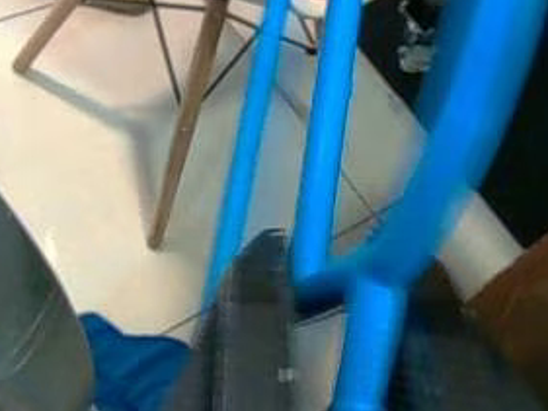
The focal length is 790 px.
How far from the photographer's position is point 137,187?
3.869ft

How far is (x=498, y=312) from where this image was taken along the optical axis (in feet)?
1.260

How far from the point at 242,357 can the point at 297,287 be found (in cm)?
1.6

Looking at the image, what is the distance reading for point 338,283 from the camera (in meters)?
0.084

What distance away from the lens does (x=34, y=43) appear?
1.183 m

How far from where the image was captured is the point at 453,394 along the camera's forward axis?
0.072 meters

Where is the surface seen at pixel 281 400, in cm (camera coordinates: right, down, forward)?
(0.1, 1.7, 7.1)

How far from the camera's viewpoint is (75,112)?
121.5 cm

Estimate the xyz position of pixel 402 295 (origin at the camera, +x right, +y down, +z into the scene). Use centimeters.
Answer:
(1.3, 0.9, 8.0)

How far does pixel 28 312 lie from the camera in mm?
468

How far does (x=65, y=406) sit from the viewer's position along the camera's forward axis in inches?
22.78

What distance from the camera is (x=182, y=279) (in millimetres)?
1124

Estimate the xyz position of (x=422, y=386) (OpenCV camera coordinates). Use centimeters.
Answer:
(1.3, 1.6, 7.3)
